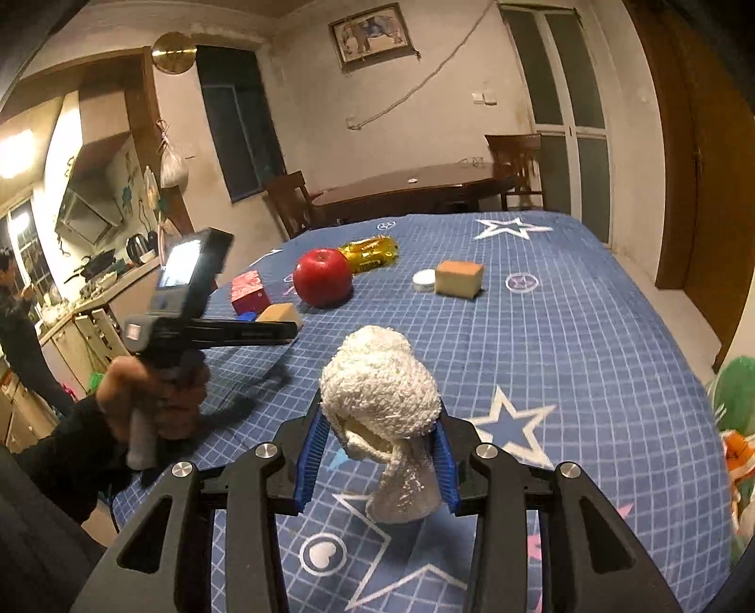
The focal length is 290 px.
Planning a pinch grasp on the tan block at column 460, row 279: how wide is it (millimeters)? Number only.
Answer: 47
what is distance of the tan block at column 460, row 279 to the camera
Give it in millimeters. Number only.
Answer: 275
